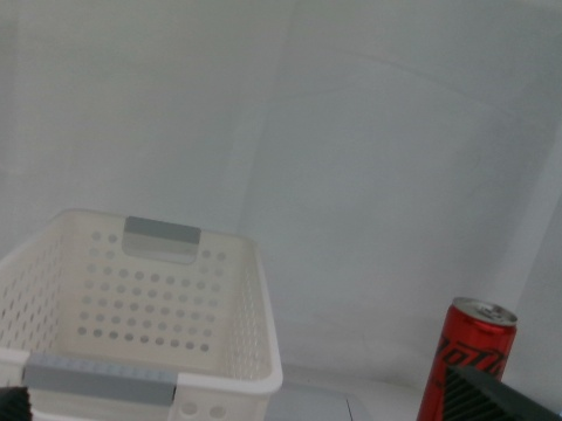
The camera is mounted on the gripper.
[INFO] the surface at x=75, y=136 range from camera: 0.526 metres
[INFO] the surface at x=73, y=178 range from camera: 0.542 metres
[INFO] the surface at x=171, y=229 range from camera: 0.494 metres
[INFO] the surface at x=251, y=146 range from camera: 0.530 metres
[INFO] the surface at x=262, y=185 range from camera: 0.544 metres
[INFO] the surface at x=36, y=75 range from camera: 0.507 metres
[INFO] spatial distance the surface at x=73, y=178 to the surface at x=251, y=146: 0.187 metres
